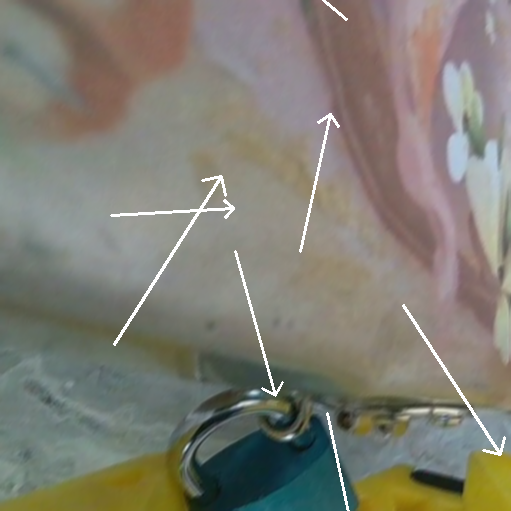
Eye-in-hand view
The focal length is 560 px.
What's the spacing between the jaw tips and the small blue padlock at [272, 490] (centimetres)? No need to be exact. 1 cm
